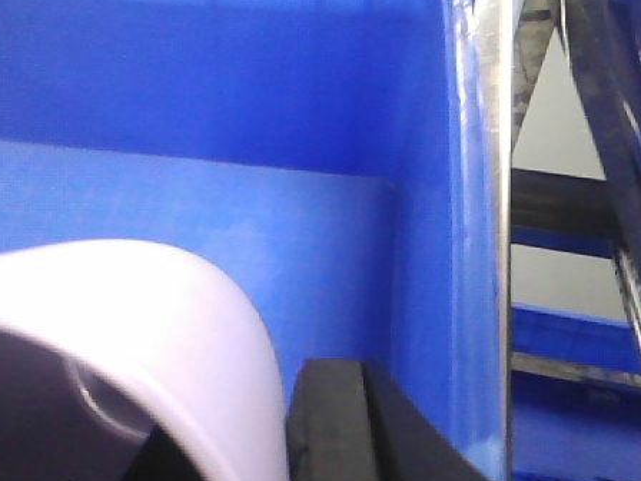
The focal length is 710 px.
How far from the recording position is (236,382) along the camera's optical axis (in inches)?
3.85

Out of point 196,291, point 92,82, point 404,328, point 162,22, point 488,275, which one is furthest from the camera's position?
point 92,82

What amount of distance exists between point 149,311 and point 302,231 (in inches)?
15.09

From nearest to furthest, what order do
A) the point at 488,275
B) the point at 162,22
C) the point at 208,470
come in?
the point at 208,470, the point at 488,275, the point at 162,22

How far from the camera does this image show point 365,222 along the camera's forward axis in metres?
0.487

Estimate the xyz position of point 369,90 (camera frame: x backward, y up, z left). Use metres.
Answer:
(-0.456, 0.096, -0.032)

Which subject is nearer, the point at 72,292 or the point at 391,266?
the point at 72,292

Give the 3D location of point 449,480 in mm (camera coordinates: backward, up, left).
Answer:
(-85, -28, -15)

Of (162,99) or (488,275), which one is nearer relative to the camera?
(488,275)

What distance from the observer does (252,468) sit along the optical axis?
0.082 m

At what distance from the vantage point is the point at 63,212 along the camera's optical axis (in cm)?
48.1

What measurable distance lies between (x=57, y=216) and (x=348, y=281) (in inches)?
8.05

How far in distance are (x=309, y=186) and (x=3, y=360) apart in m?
0.371

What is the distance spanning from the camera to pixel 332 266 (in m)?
0.461

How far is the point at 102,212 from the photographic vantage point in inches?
19.00

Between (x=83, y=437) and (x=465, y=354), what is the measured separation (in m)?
0.132

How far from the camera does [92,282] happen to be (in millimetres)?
98

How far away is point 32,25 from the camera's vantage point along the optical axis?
44.1 cm

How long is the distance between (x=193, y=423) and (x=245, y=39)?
38.9 cm

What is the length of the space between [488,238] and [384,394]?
176 mm

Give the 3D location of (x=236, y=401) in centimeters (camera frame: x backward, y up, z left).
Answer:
(-9.3, -2.1, 1.1)

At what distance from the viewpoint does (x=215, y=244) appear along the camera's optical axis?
46.9cm

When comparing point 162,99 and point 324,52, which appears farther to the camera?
point 162,99
